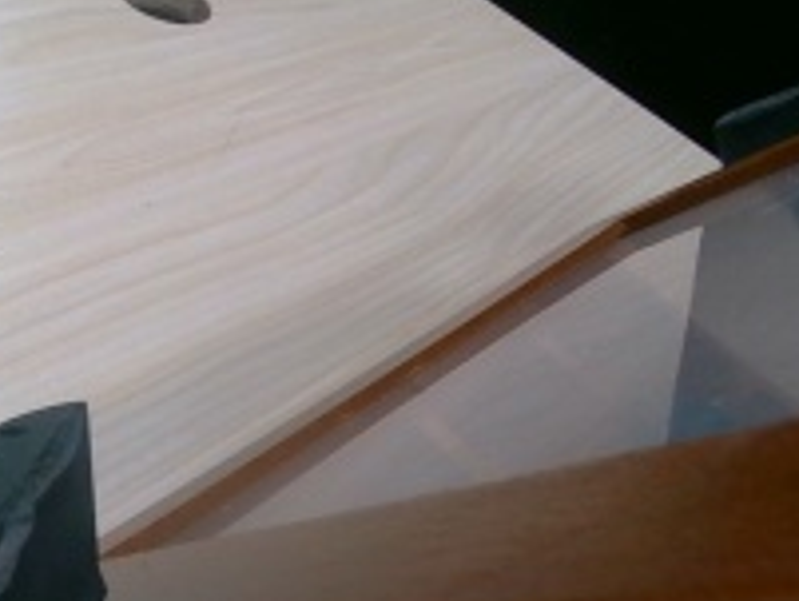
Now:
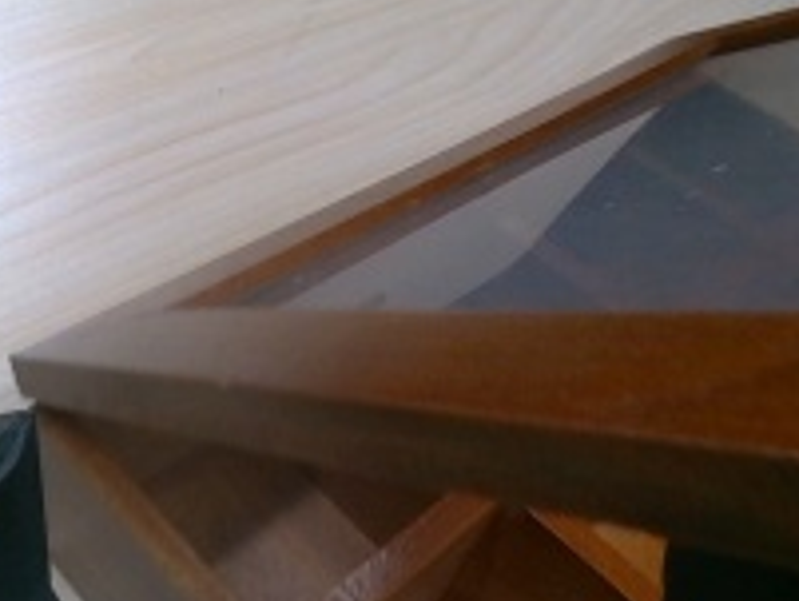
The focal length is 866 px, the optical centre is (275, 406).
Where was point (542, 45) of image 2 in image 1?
[454, 171]
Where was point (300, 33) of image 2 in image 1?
[227, 145]
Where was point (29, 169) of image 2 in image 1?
out of view
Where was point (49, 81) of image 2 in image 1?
out of view
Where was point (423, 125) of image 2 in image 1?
[344, 251]
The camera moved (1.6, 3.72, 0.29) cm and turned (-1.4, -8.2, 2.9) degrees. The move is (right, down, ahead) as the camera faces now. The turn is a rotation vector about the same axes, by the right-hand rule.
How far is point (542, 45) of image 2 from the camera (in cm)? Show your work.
Same point in image 1: (454, 171)
Lens distortion: small
Without the rotation = (454, 171) rotated by (1.4, 8.2, -2.9) degrees = (576, 126)
Shift in y = 126 - 45 = 81 px
Pixels from centre = 126 - 406 = -280 px
Depth = (focal length · move down - pixels from centre · move ahead) / shift = (866 · 3.72 - (-280) · 0.29) / 81 = (3221.52 - (-81.2)) / 81 = 3302.72 / 81 = 40.8 cm
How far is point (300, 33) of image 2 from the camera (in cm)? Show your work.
Same point in image 1: (227, 145)
Lens distortion: small
Without the rotation = (227, 145) rotated by (1.4, 8.2, -2.9) degrees = (337, 121)
Shift in y = 121 - 33 = 88 px
Pixels from centre = 121 - 406 = -285 px
Depth = (focal length · move down - pixels from centre · move ahead) / shift = (866 · 3.72 - (-285) · 0.29) / 88 = (3221.52 - (-82.65)) / 88 = 3304.17 / 88 = 37.5 cm
